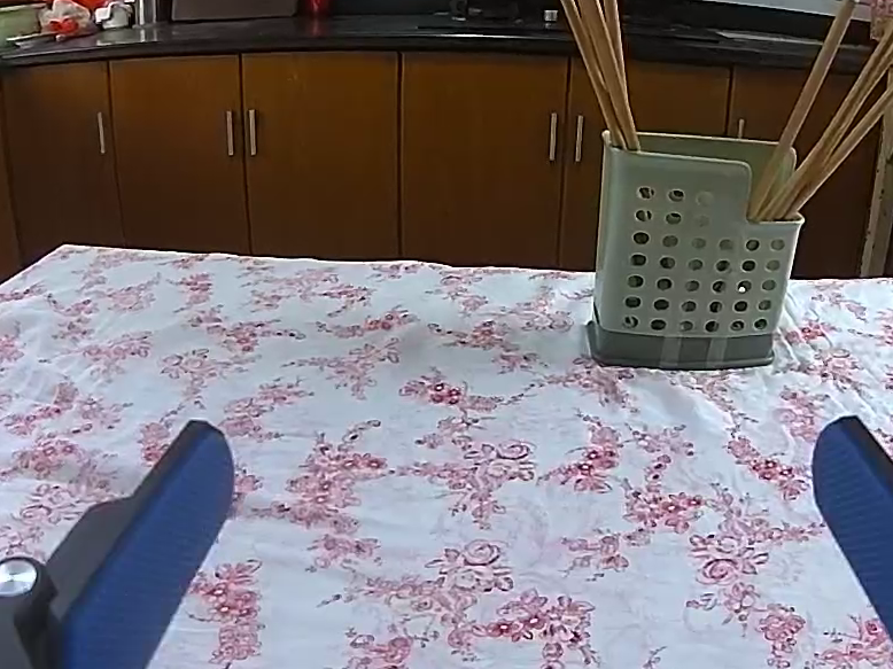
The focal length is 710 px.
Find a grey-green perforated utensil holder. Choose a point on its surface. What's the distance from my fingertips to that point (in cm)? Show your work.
Where the fingertips would meet: pixel (524, 417), depth ≈ 13.1 cm
Grey-green perforated utensil holder: pixel (690, 289), depth ≈ 43.6 cm
Forward = object depth − fingertip depth = 43.6 − 13.1 = 30.5 cm
Right of the fingertips ≈ 10.4 cm
Down from the fingertips ≈ 0.1 cm
Straight-line distance = √(forward² + right² + down²) = √(30.5² + 10.4² + 0.1²) = 32.2 cm
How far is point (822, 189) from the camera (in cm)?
164.2
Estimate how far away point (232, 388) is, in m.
0.397
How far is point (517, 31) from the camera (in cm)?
157.6
